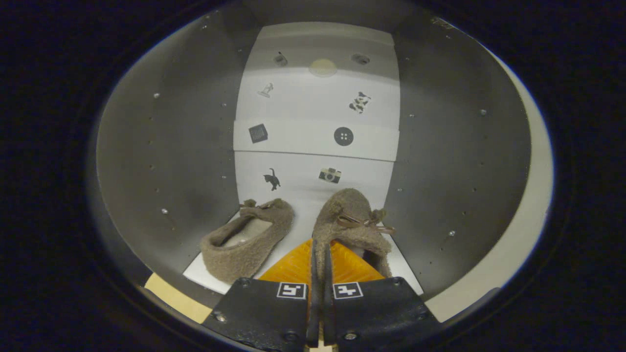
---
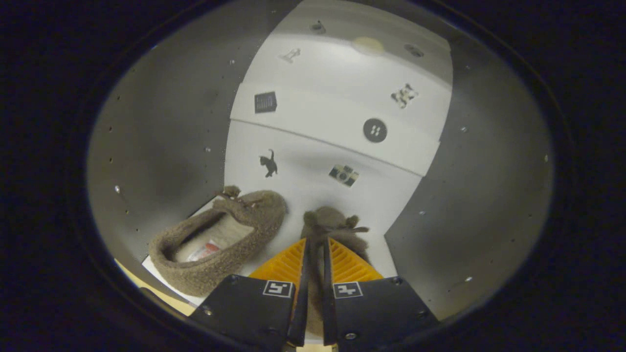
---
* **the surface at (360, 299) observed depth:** 5.5 cm
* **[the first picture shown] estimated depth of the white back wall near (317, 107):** 13.1 cm
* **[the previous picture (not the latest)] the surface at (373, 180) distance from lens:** 15.4 cm
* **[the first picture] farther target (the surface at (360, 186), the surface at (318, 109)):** the surface at (360, 186)
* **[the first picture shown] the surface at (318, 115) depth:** 13.4 cm
